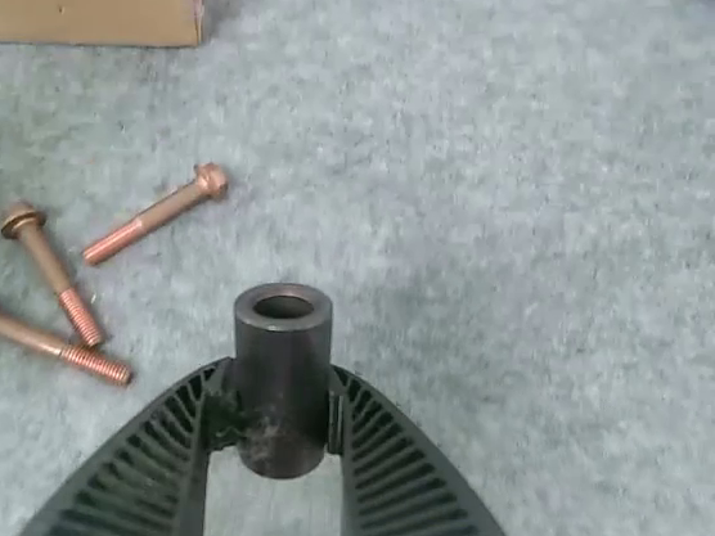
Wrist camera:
How long would the dark sleeve be if I held it up to a ruler, in cm?
4 cm
Find the true width of the dark sleeve. Use cm.
2 cm
Checking: how far is the dark sleeve from my camera right now, in cm?
11 cm
